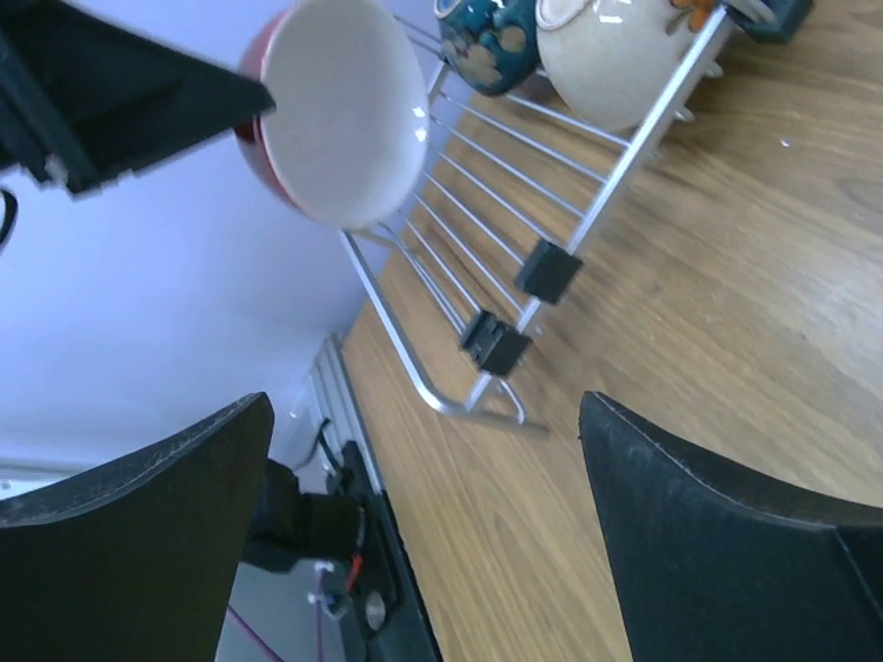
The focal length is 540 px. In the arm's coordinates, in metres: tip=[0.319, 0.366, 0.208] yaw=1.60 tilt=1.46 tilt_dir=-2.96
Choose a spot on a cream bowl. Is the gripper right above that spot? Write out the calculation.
Cream bowl: pixel (338, 151)
Spot straight below the gripper: (765, 492)
Gap right in the image ~ -0.081 m
Gap up in the image ~ 0.171 m
Image right, in the arm's axes = (cos(yaw), sin(yaw)) = (cos(1.60), sin(1.60)) = (-0.029, 1.000)
Image up, in the arm's axes = (-sin(yaw), cos(yaw)) = (-1.000, -0.029)
Move = gap right * image right + gap up * image up = -0.081 * (-0.029, 1.000) + 0.171 * (-1.000, -0.029) = (-0.169, -0.086) m
Goal = tip + move = (0.319, 0.366) + (-0.169, -0.086) = (0.150, 0.280) m
Length of the move = sqrt((-0.169)**2 + (-0.086)**2) = 0.190 m
Lined up (within 0.02 m)? 0.190 >= 0.02, so no
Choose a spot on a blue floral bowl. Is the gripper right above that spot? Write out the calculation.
Blue floral bowl: pixel (489, 35)
Spot straight below the gripper: (765, 492)
Gap right in the image ~ -0.054 m
Gap up in the image ~ 0.329 m
Image right, in the arm's axes = (cos(yaw), sin(yaw)) = (cos(1.60), sin(1.60)) = (-0.029, 1.000)
Image up, in the arm's axes = (-sin(yaw), cos(yaw)) = (-1.000, -0.029)
Move = gap right * image right + gap up * image up = -0.054 * (-0.029, 1.000) + 0.329 * (-1.000, -0.029) = (-0.327, -0.064) m
Goal = tip + move = (0.319, 0.366) + (-0.327, -0.064) = (-0.008, 0.302) m
Length of the move = sqrt((-0.327)**2 + (-0.064)**2) = 0.333 m
Lined up (within 0.02 m)? 0.333 >= 0.02, so no
